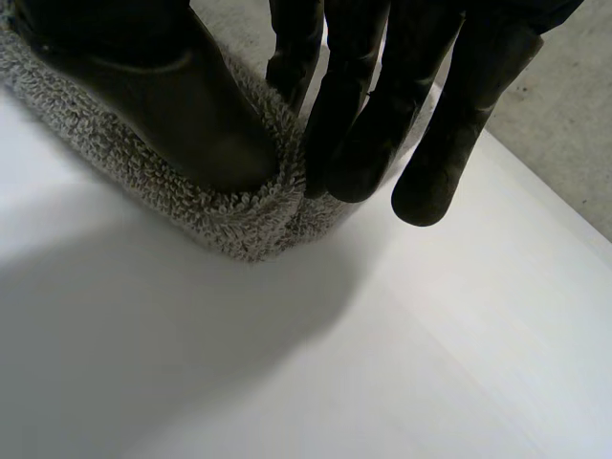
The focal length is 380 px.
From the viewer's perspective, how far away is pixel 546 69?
1.822 ft

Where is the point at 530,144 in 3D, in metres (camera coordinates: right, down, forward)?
(0.363, -0.130, 0.596)

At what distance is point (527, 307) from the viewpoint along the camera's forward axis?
23.4cm

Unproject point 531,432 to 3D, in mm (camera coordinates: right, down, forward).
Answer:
(99, 89, 161)

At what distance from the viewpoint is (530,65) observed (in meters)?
0.565

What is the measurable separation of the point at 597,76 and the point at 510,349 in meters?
0.531

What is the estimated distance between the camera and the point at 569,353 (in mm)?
227

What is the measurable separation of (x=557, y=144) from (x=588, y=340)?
426 mm

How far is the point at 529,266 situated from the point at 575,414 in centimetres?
12.1

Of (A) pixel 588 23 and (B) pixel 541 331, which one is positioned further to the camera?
(A) pixel 588 23

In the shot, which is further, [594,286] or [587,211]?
[587,211]

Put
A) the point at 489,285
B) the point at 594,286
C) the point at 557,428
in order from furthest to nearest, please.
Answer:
the point at 594,286 → the point at 489,285 → the point at 557,428

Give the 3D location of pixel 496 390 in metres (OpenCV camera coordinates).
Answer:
(0.087, 0.074, 0.168)

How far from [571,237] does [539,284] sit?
221 mm

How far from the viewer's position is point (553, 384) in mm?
195

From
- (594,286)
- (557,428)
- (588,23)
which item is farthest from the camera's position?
(588,23)

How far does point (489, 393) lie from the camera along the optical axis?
16.3 cm

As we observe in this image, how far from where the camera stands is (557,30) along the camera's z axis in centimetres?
53.7

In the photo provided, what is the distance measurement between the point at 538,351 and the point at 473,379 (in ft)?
0.242

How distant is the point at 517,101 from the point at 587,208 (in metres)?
0.198

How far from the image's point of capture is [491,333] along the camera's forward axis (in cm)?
19.2

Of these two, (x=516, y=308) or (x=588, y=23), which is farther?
(x=588, y=23)

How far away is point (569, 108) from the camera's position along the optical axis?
0.555m
